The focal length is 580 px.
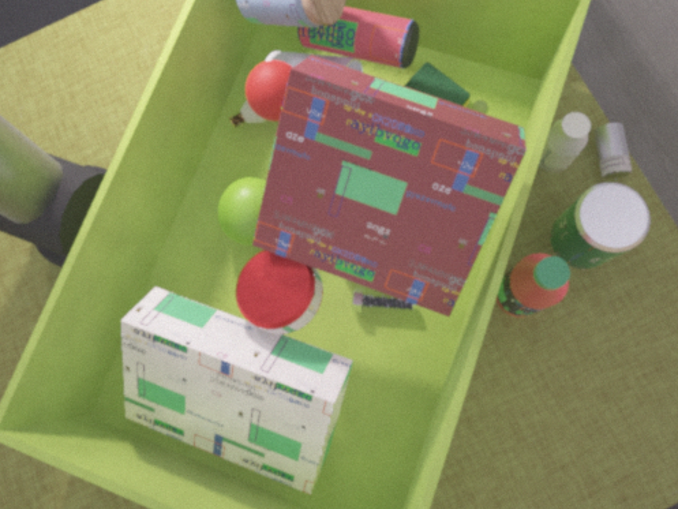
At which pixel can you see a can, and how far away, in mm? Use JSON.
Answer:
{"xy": [366, 37], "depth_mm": 634}

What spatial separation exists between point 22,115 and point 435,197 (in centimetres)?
61.8

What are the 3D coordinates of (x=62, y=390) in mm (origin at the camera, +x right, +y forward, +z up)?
(-296, 629, -146)

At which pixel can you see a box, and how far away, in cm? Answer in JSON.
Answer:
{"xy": [232, 386], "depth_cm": 57.3}

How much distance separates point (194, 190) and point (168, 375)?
25.9cm

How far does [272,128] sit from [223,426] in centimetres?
37.5

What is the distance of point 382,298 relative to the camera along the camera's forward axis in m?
0.683

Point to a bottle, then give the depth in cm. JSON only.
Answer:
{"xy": [565, 142], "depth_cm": 63.5}

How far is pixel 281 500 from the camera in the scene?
2.146 feet

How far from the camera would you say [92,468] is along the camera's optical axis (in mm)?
537

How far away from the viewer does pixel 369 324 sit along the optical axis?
0.695m

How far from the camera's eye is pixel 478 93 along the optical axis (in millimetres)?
737

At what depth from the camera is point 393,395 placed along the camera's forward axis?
0.676 m

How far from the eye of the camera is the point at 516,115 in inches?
28.59

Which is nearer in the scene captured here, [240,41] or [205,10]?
[205,10]

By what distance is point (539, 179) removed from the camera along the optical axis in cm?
71.0

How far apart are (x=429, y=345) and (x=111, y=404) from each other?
38.9 cm

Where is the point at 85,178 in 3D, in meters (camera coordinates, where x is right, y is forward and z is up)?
(-0.272, 0.625, 0.082)
